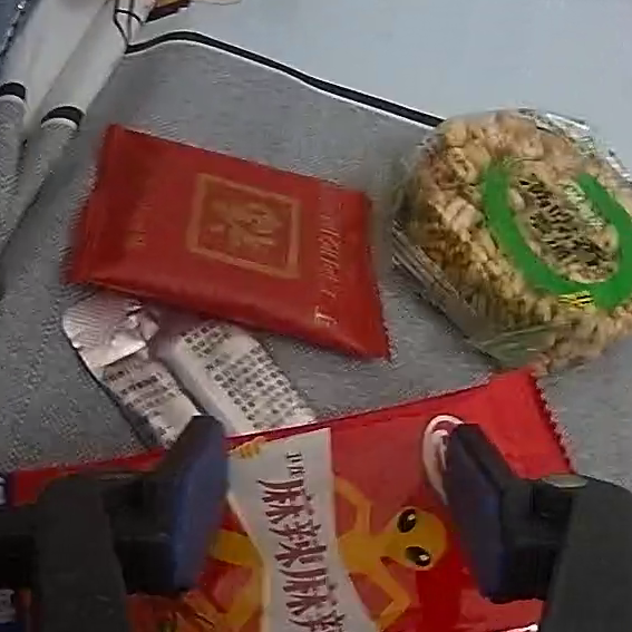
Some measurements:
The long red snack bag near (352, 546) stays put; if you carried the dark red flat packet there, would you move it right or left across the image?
Right
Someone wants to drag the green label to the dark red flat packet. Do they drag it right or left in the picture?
Left
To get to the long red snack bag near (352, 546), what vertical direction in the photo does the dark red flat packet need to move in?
Down
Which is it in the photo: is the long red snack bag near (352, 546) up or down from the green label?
Down
